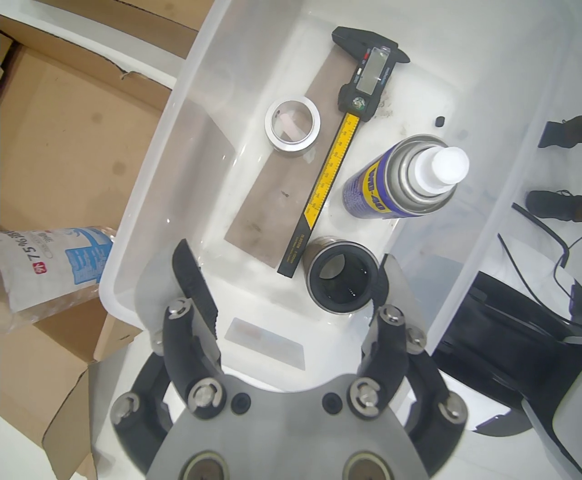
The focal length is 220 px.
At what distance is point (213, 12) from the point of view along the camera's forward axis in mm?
106

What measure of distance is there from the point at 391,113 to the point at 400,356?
216mm

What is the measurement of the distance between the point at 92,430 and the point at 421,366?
0.392 metres

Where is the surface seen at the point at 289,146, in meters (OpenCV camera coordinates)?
(0.003, -0.092, 0.192)

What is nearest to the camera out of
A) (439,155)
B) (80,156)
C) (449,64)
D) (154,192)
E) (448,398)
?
(448,398)

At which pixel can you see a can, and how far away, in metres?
(395, 186), 0.116 metres

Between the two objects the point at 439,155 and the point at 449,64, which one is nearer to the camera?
the point at 439,155

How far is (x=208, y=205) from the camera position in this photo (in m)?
0.206

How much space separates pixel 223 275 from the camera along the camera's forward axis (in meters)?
0.222

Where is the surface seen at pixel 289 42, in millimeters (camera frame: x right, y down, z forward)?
(2, -193, 193)

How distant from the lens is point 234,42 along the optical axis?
0.416 feet

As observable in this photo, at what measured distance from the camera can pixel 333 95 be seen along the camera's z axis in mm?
199

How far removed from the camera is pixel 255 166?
0.209 meters

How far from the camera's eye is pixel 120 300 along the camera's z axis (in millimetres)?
127

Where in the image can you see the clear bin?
[155,154]

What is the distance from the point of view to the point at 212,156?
170 mm

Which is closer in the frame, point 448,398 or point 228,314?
point 448,398

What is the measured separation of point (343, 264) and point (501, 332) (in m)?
0.753

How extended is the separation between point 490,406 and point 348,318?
807 millimetres
